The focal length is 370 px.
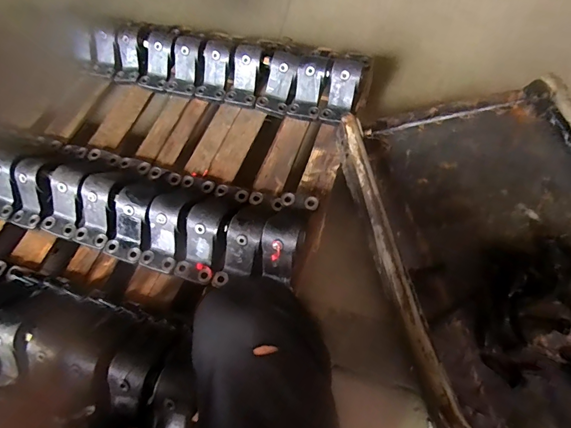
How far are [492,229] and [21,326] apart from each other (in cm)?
86.6

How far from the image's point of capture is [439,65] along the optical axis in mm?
1148

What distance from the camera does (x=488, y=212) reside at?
72.0cm

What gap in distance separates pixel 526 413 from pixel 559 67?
40.55 inches

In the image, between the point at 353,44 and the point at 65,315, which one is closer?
the point at 65,315

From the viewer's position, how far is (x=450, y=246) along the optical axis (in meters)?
0.698

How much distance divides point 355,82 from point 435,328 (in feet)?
1.847

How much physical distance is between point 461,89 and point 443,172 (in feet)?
1.561

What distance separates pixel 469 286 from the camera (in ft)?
2.141

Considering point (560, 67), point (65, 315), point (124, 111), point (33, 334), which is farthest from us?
point (560, 67)

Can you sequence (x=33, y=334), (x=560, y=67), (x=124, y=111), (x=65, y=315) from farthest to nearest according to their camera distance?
(x=560, y=67)
(x=124, y=111)
(x=65, y=315)
(x=33, y=334)

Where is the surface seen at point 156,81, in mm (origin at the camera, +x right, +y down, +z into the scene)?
(-350, -362, 1018)

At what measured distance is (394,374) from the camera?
752mm

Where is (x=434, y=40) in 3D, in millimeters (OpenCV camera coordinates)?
(479, -557, 1202)

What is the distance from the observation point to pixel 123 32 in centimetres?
103.6

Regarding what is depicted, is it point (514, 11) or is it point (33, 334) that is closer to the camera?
point (33, 334)

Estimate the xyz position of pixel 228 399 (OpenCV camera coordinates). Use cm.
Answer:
(-5.4, 17.6, 35.4)

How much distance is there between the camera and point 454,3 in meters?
1.268

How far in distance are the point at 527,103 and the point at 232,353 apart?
80.9 centimetres

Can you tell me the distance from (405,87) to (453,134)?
1.187ft

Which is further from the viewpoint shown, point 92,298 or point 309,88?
point 309,88

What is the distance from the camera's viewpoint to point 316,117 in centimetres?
91.5

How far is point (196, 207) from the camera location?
0.732 meters
